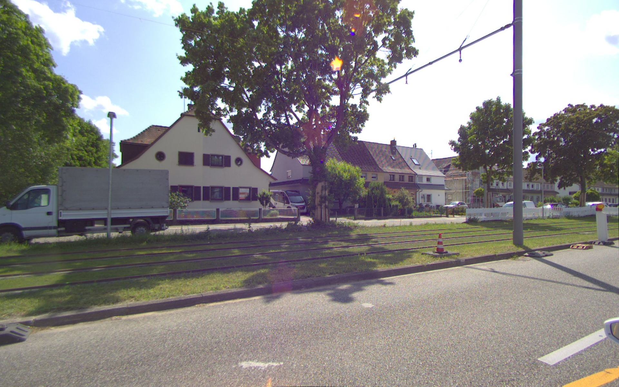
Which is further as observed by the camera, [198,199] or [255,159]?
[255,159]

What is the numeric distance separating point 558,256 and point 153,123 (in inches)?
1217

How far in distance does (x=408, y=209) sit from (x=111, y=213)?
88.7 ft

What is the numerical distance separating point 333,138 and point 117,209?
11.9 metres

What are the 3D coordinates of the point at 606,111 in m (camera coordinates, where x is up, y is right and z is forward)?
(8.15, 29.75, 32.05)

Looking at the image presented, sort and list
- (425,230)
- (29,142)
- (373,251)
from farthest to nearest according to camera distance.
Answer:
(29,142), (425,230), (373,251)

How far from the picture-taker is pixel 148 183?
13.2 m

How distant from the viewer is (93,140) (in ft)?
128

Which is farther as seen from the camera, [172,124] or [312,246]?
[172,124]

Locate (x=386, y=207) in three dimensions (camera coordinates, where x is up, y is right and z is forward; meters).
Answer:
(-1.09, 7.29, 30.97)

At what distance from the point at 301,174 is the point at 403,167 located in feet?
57.9

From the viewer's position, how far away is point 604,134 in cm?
3397

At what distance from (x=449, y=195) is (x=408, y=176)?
1280cm

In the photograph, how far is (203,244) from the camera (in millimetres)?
10920

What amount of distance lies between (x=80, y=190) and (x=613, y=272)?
16245 millimetres

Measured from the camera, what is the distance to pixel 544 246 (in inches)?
413

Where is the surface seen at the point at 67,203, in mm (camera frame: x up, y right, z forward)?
(-284, -9075, 11803)

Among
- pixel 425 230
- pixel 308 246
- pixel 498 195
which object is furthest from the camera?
pixel 498 195

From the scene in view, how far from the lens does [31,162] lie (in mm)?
17343

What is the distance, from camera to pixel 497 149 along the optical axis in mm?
24564

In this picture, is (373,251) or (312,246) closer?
(373,251)

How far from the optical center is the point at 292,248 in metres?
9.94

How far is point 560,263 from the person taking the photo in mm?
7854
